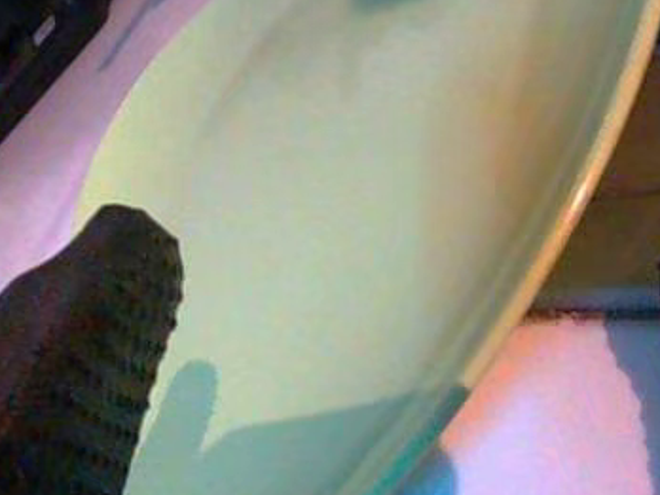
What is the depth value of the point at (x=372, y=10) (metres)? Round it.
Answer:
Close to 0.21 m.
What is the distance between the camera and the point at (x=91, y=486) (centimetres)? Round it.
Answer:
It's 8 cm away.
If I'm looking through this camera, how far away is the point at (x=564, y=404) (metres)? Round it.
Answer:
Approximately 0.13 m.
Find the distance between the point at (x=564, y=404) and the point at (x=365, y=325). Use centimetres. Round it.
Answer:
The distance is about 4 cm.
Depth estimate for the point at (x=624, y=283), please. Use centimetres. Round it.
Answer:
I'd say 12 cm.
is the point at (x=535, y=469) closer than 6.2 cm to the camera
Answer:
no
